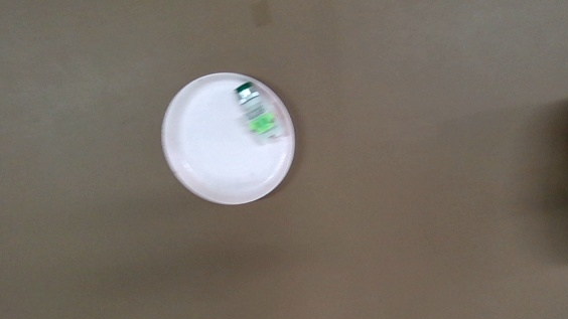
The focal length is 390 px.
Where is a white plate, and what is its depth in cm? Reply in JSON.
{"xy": [216, 156], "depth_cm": 57.2}
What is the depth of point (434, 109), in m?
0.552
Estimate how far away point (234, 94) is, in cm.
54.7
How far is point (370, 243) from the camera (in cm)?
60.6
